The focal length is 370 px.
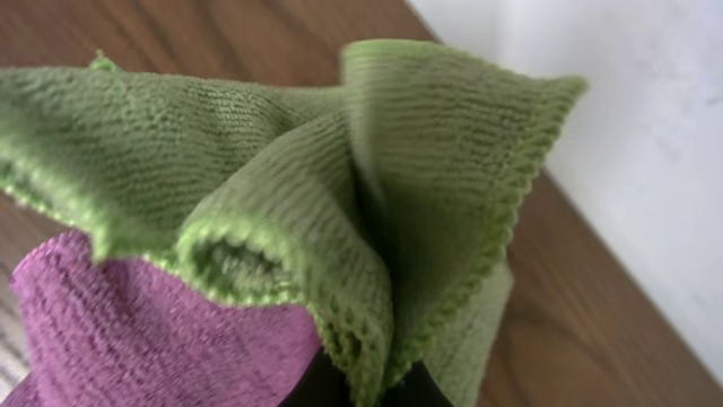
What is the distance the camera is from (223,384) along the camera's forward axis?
161mm

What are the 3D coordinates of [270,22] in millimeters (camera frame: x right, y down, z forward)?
(-55, -107, 214)

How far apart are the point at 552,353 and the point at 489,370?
5.2cm

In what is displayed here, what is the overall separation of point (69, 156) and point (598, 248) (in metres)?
0.310

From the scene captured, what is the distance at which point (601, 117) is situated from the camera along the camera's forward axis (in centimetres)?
24.3

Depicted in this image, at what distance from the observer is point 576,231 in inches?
10.53

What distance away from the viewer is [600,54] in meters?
0.219

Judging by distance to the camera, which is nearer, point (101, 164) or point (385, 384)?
point (385, 384)

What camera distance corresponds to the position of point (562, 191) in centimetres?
26.8

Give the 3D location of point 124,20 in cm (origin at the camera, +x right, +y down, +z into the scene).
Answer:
(-12.4, -9.5, 18.8)

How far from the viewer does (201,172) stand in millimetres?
95

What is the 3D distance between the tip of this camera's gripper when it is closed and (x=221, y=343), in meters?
0.093

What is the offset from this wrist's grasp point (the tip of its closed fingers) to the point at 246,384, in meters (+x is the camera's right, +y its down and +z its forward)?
(-0.052, 0.047, 0.068)

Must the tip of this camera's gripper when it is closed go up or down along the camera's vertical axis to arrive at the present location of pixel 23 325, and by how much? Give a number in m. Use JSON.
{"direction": "down", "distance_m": 0.019}

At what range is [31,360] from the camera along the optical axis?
0.145 m

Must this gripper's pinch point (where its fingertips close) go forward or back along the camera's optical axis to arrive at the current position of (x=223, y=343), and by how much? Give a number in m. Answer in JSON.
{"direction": "forward", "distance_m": 0.065}

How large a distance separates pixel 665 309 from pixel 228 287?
343mm

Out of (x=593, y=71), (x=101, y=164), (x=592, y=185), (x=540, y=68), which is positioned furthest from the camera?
(x=592, y=185)

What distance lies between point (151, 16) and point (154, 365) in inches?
6.85

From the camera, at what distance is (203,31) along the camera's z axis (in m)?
0.201

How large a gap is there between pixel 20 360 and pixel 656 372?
39.1 cm

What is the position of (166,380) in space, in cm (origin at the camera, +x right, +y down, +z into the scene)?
(-8.4, 7.5, 15.5)

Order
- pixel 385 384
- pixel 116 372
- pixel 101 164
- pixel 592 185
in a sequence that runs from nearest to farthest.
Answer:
pixel 385 384
pixel 101 164
pixel 116 372
pixel 592 185

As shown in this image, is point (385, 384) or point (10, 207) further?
point (10, 207)

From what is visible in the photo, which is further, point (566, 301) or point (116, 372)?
point (566, 301)

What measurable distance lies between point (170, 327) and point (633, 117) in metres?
0.284

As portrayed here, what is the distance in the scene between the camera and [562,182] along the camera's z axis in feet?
0.887
